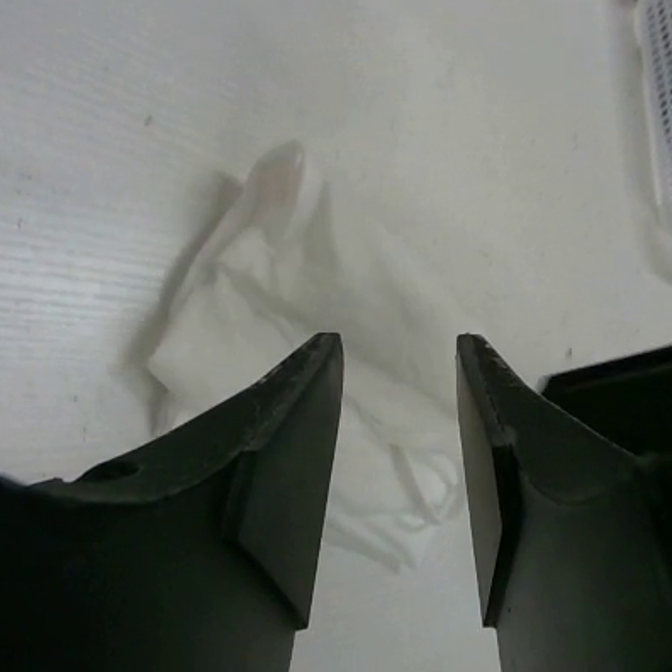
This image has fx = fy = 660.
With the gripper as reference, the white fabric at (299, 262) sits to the left.
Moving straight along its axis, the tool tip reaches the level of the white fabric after ten centimetres.
